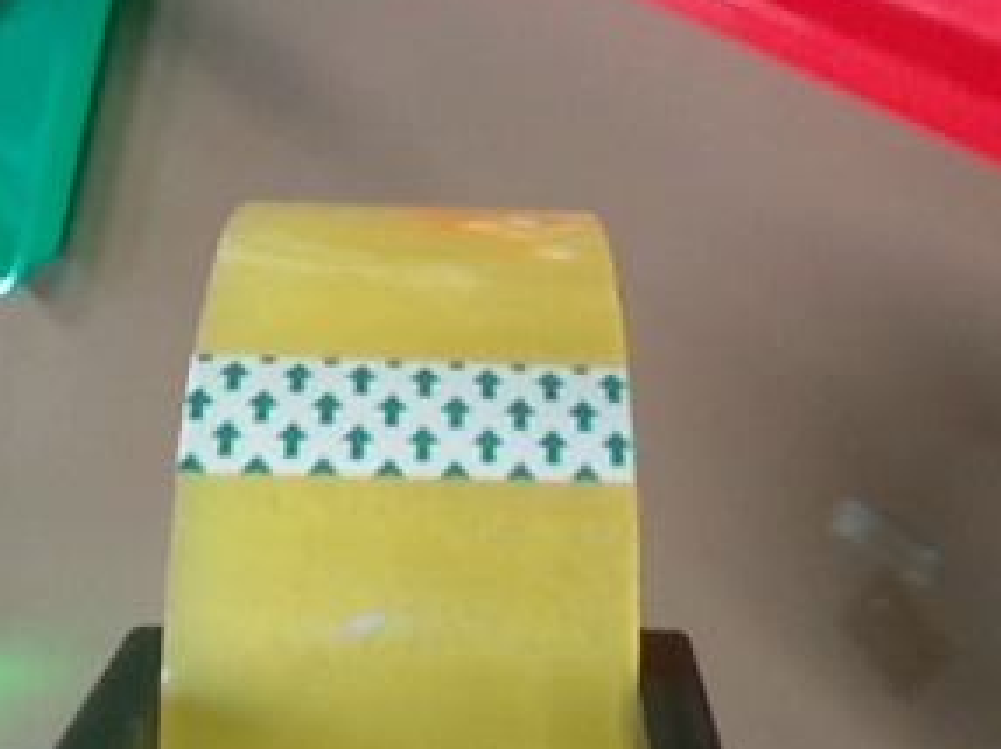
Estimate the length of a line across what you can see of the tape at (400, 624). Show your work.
Real span: about 4.6 cm
Edges: (166, 626), (635, 626)
Span in pixels = 635 - 166 = 469 px
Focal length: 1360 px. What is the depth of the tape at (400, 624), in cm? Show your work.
Distance from the camera = focal length * real span / span in pixels = 1360 * 4.6 / 469 = 13.3 cm
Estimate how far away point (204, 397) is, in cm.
14.1
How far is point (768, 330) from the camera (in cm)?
40.8
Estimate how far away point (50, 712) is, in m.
0.776
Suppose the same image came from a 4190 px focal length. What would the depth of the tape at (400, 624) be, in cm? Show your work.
Distance from the camera = focal length * real span / span in pixels = 4190 * 4.6 / 469 = 41.1 cm
